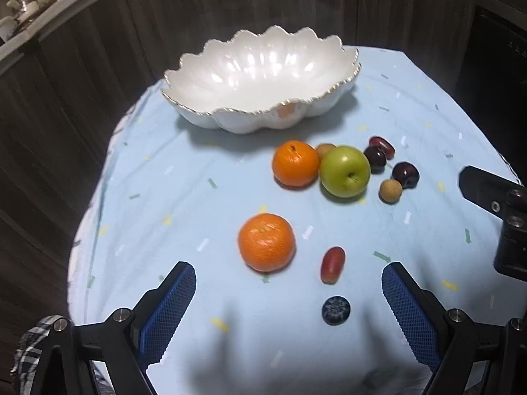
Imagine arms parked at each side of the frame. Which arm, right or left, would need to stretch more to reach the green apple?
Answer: Left.
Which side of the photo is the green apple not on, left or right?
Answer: Left.
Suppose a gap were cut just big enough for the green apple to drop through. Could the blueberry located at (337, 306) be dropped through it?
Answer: Yes.
